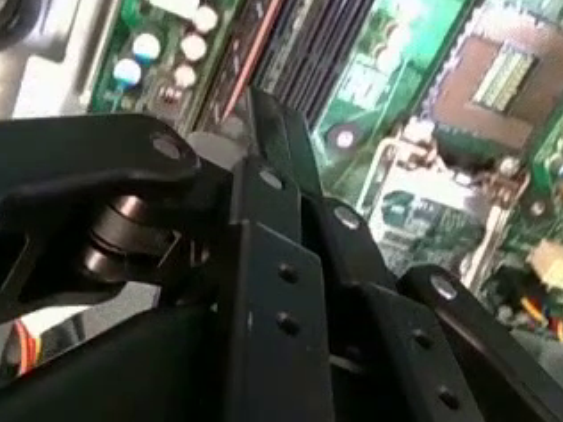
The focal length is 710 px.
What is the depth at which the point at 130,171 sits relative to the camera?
10.2 centimetres

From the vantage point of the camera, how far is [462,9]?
0.211 meters

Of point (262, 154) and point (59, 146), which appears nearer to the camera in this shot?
point (59, 146)

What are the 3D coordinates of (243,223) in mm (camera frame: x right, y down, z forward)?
(-6, 2, 104)

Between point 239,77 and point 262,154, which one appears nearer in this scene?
point 262,154

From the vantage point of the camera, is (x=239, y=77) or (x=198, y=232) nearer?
(x=198, y=232)

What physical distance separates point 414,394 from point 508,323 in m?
0.206

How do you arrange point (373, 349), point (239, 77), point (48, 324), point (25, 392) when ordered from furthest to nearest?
point (48, 324) → point (239, 77) → point (373, 349) → point (25, 392)

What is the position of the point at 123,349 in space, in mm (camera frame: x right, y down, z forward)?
(-17, 15, 77)

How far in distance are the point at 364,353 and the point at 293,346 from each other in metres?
0.019

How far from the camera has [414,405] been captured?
8.2 centimetres

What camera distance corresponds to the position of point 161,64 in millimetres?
207

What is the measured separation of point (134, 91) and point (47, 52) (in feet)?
0.100

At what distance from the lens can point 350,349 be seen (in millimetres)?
100

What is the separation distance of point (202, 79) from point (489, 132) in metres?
0.095

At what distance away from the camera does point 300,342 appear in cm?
8.2

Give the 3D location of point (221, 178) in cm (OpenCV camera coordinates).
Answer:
(-1.1, -0.6, 12.3)

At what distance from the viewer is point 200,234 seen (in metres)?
0.113

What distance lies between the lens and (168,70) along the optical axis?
20.5cm

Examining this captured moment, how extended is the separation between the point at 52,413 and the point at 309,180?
80 millimetres

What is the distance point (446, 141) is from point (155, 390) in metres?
0.178

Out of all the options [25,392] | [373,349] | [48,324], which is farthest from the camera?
[48,324]

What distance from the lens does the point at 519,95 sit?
0.225 metres
